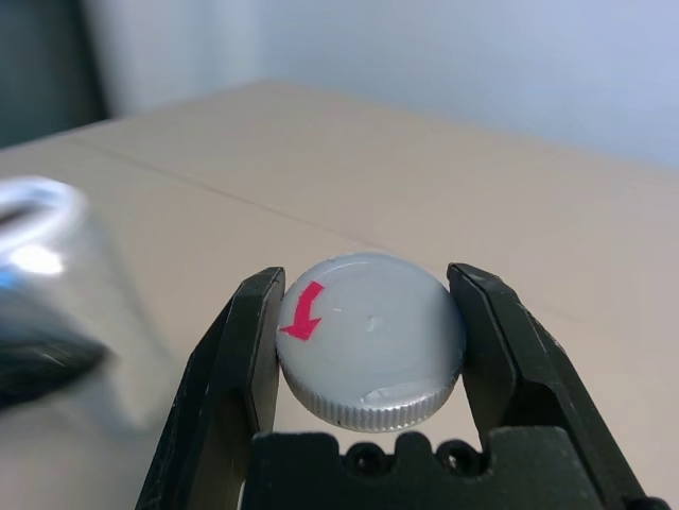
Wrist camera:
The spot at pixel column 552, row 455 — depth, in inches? 2.4 inches
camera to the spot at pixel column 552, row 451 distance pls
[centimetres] 6.2 centimetres
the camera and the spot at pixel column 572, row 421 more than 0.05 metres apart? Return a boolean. true
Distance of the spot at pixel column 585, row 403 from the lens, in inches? 2.9 inches
